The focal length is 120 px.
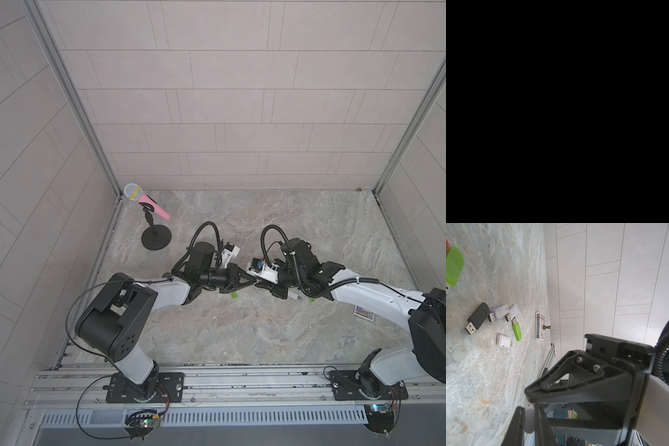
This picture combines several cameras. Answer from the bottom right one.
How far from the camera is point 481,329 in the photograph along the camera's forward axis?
16.9 cm

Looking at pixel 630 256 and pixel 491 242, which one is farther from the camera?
pixel 630 256

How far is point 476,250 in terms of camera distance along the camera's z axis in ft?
0.532

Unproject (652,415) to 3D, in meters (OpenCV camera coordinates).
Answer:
(0.073, 0.060, 0.114)

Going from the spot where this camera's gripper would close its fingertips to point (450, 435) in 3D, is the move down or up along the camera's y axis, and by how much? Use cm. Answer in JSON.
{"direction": "down", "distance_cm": 5.3}

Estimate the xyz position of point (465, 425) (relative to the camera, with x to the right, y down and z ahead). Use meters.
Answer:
(-0.118, 0.111, 0.136)

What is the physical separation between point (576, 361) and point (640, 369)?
0.176ft

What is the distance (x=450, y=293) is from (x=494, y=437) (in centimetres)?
22.6

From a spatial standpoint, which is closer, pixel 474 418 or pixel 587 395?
pixel 587 395

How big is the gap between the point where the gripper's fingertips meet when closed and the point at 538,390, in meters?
0.015

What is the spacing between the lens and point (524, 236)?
331 millimetres

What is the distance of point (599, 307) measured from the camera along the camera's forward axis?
65.3 centimetres

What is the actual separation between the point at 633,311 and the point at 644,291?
80mm

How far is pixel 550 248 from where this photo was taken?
0.579m

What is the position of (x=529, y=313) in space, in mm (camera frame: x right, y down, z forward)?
(-86, -56, 363)

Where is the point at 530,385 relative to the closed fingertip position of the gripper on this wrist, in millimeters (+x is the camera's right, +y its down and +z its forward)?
(-3, -13, 12)

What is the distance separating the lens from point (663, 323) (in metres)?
0.651

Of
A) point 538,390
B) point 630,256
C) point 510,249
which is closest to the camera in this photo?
point 538,390

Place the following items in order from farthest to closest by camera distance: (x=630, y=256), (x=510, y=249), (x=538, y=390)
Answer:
(x=630, y=256), (x=510, y=249), (x=538, y=390)

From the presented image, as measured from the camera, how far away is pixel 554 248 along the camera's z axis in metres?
0.579

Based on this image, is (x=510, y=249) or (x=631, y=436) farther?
(x=510, y=249)

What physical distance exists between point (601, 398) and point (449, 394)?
0.510 ft

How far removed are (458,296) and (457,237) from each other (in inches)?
2.59

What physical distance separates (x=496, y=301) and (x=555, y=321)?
1.615 ft

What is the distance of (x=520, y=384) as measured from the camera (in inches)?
11.70

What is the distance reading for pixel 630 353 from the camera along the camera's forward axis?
130mm

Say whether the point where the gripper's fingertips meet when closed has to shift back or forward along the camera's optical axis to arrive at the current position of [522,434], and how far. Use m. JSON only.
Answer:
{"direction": "back", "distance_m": 0.028}
